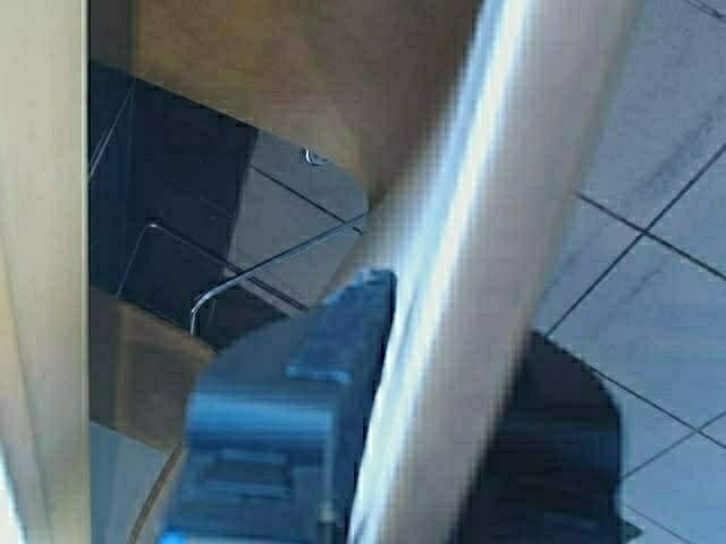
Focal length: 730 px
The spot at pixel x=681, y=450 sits 117 centimetres from the camera.
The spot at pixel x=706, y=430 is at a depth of 113 centimetres.
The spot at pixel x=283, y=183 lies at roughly 110 centimetres from the camera.
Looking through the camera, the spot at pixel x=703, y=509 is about 125 centimetres away.
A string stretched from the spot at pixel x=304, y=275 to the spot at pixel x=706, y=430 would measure 68 centimetres.
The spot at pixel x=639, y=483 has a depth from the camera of 126 centimetres.
